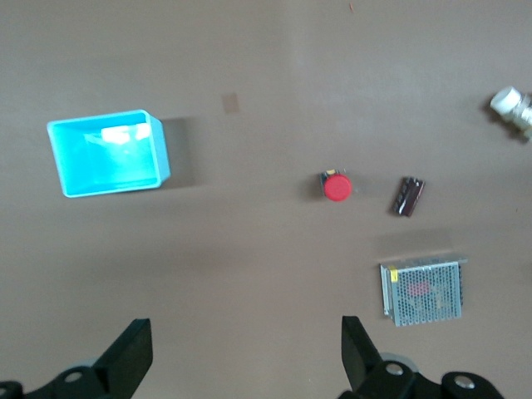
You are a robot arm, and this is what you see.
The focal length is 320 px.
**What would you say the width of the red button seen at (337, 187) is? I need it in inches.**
roughly 1.6 in

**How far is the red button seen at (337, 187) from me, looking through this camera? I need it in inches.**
roughly 17.7 in

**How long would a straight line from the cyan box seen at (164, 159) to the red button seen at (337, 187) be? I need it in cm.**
roughly 26.4 cm

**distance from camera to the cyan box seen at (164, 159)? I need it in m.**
roughly 0.495 m

